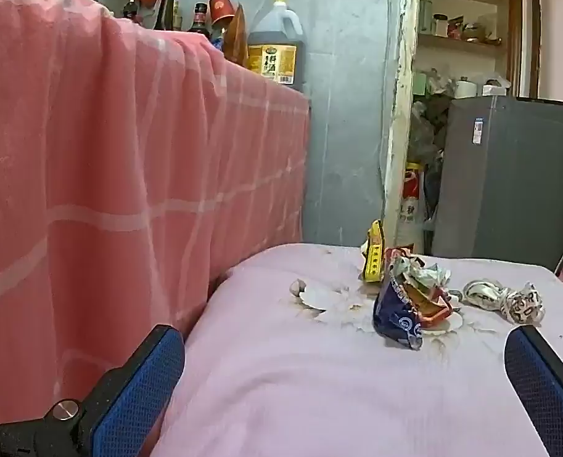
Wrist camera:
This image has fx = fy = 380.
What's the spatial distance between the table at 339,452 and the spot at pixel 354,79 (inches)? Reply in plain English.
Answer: approx 32.9 inches
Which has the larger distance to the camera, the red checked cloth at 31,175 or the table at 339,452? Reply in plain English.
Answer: Probably the table.
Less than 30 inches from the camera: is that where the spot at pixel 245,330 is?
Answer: Yes
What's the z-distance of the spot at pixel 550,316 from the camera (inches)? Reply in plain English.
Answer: Looks like 13.0 inches.
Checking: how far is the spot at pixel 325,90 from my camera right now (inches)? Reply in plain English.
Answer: Estimated at 34.4 inches.
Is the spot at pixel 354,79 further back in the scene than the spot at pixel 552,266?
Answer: No
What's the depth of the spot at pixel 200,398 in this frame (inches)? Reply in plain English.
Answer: 9.8 inches or so.
